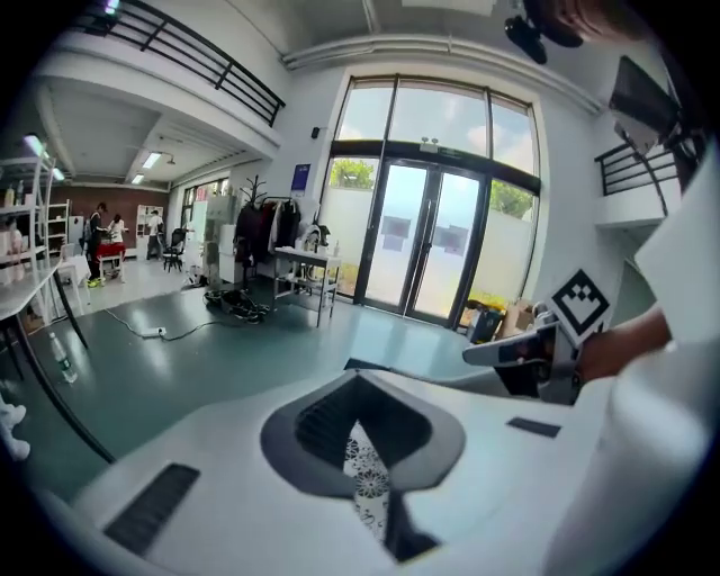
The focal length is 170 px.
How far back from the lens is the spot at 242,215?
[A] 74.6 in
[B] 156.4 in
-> [A] 74.6 in
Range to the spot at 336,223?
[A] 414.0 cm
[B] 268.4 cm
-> [B] 268.4 cm
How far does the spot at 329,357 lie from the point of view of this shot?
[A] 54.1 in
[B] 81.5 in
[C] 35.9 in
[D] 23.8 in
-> [A] 54.1 in
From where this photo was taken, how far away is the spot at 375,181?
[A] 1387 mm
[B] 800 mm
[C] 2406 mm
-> [C] 2406 mm
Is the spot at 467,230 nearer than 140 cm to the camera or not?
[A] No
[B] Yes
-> [A] No
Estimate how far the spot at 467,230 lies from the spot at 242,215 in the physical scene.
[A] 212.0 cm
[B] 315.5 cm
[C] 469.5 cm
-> [B] 315.5 cm
